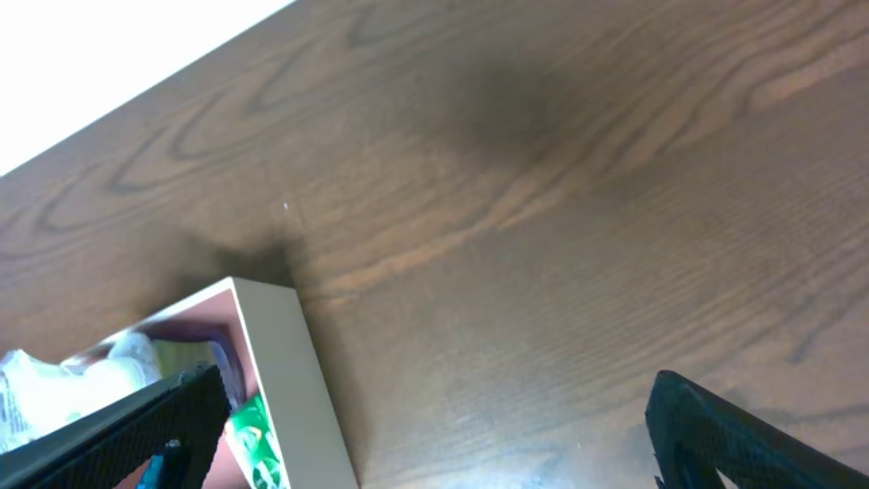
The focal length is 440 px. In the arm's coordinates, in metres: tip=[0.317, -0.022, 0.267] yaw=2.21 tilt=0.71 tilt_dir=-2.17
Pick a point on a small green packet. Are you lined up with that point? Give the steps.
Small green packet: pixel (251, 440)
Where the gripper would land if lowered vertically: (525, 365)
Gap right in the image ≈ -0.227 m
Gap up in the image ≈ -0.063 m
Image right, in the arm's axes = (cos(yaw), sin(yaw)) = (cos(2.21), sin(2.21)) = (-0.597, 0.803)
Image up, in the arm's axes = (-sin(yaw), cos(yaw)) = (-0.803, -0.597)
Move = gap right * image right + gap up * image up = -0.227 * (-0.597, 0.803) + (-0.063) * (-0.803, -0.597) = (0.186, -0.145) m
Goal = tip + move = (0.317, -0.022) + (0.186, -0.145) = (0.503, -0.167) m
Length of the move = sqrt(0.186^2 + (-0.145)^2) = 0.236 m
Lined up (within 0.02 m)? 0.236 >= 0.02, so no
